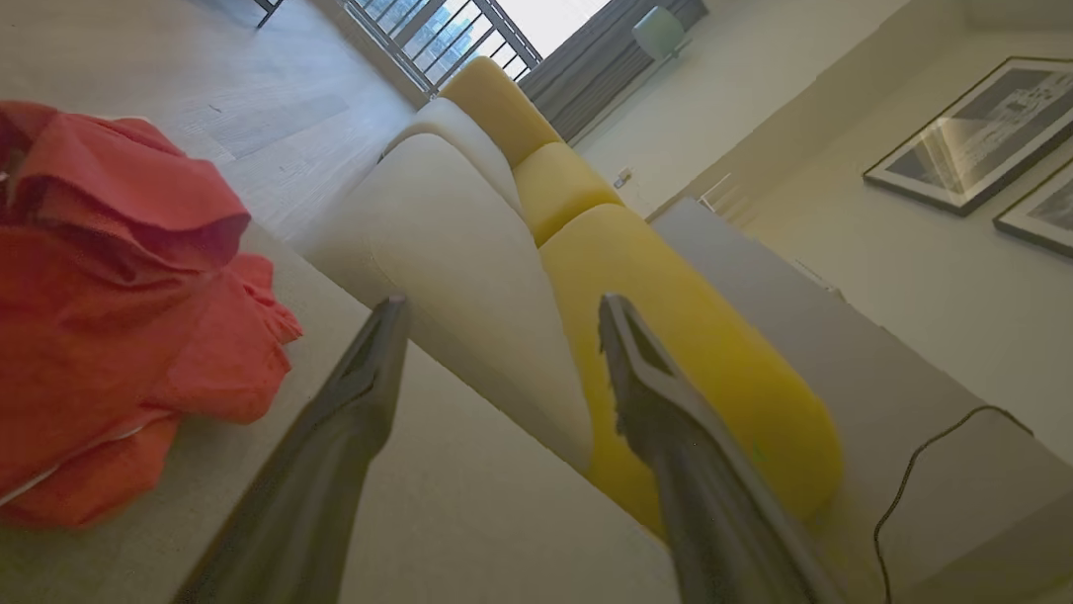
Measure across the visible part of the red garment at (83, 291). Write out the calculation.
Actual size ≈ 15.1 cm
Edge pixels: (83, 116), (83, 524)
Apparent size = 524 - 116 = 408 px
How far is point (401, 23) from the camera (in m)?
3.620
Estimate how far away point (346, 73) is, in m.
2.721
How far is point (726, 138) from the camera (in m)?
2.039
